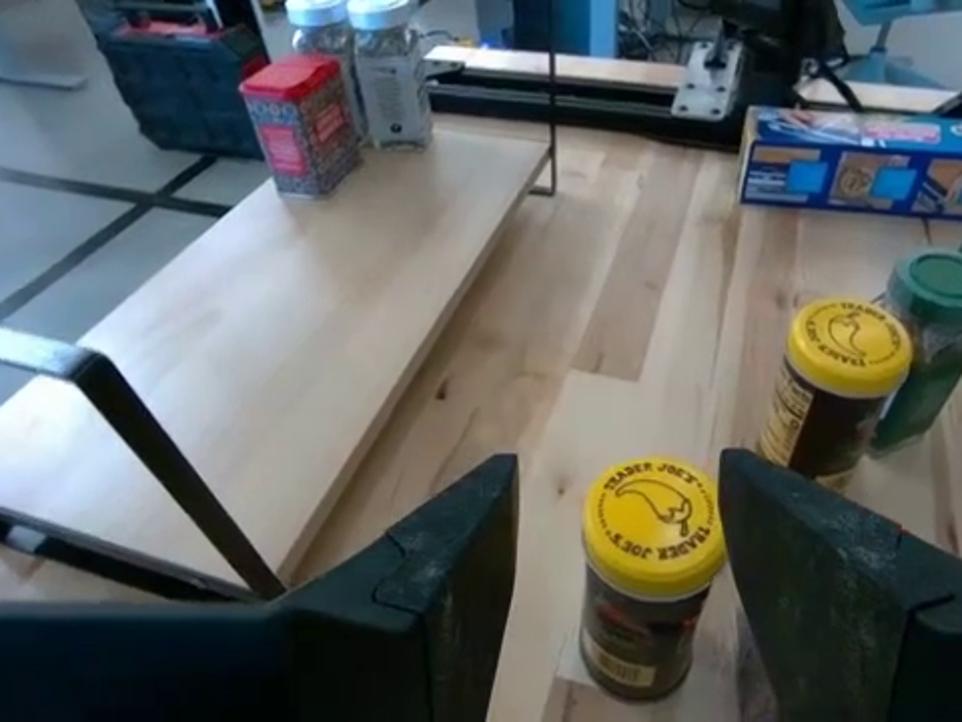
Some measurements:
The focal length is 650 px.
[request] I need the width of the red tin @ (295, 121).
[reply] 7.6 cm
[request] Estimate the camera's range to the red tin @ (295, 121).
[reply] 43.3 cm
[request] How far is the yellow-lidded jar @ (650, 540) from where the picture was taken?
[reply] 20.4 cm
